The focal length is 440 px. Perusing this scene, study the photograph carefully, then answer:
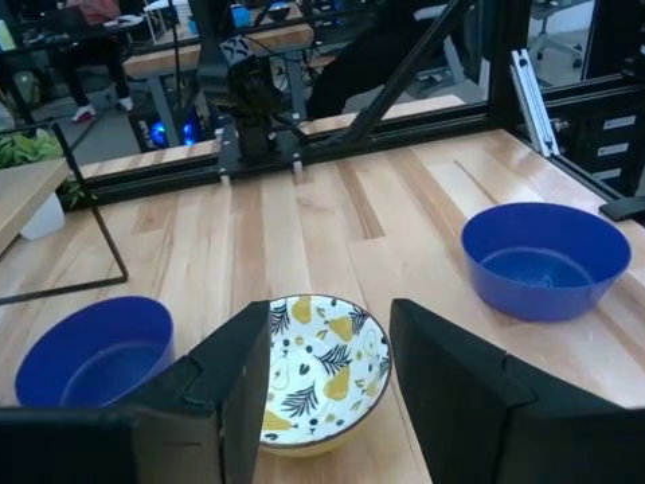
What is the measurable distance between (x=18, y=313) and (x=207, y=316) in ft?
0.742

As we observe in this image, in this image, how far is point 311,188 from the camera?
23.57 inches

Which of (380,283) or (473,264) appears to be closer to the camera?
(473,264)

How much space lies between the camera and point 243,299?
16.78 inches

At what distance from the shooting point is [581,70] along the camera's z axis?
10.489 ft

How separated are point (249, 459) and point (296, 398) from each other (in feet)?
0.802

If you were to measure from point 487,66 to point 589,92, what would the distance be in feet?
0.569

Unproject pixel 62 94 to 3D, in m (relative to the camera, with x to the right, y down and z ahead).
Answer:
(-2.698, -1.528, 4.326)

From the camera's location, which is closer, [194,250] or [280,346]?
[280,346]

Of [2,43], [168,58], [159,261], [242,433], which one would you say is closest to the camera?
[242,433]

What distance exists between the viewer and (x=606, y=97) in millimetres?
667

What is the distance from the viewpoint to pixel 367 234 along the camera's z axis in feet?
1.609

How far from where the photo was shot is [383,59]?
7.376 feet

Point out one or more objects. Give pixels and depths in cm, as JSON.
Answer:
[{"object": "pear-patterned bowl", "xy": [312, 363], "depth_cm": 33.0}]

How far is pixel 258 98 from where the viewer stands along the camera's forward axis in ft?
1.941

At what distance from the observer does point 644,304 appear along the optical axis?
0.358 meters

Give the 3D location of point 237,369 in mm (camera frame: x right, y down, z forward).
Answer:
(-14, 20, 69)

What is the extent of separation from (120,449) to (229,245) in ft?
1.591
